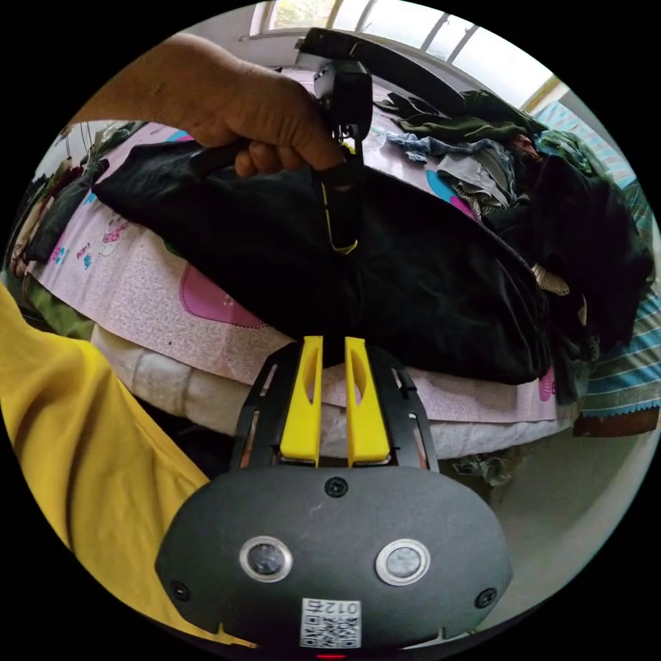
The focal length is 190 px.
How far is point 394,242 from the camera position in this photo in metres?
0.266

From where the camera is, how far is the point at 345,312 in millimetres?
218

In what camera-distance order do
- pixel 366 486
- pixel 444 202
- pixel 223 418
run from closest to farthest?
pixel 366 486 → pixel 223 418 → pixel 444 202

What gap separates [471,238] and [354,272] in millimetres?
239

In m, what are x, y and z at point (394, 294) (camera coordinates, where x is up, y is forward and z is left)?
(0.055, 0.241, -0.080)

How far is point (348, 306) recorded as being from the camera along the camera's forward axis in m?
0.220

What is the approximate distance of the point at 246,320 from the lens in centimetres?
21.0

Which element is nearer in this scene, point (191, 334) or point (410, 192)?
point (191, 334)

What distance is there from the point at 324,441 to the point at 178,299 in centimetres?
25.7

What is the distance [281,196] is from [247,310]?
17.5 centimetres

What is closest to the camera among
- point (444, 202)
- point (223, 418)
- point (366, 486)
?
point (366, 486)

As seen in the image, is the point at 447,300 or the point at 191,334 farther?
the point at 447,300

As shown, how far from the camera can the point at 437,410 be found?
24.1cm

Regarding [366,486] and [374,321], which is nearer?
[366,486]

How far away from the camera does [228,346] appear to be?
201 millimetres

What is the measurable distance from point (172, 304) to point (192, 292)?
0.032 meters

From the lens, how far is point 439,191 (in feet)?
1.195

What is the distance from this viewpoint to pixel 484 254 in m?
0.261

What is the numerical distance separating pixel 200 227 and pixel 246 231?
0.229 feet

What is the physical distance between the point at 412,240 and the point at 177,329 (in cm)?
35.9

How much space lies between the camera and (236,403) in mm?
196

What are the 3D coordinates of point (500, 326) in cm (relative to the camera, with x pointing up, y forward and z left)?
(1.7, 24.3, -27.2)

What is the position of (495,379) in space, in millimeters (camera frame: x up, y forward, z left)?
(-71, 248, -269)
